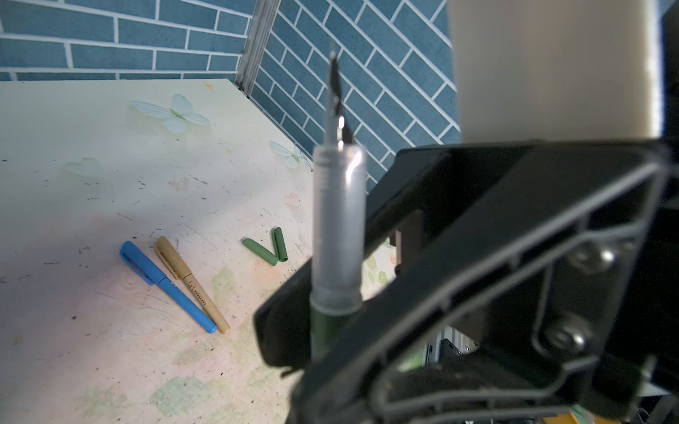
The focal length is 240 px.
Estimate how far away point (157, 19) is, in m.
0.39
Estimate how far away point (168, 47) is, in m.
0.43
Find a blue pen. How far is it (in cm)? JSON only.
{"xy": [135, 258], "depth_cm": 26.3}
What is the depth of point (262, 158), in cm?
48.8
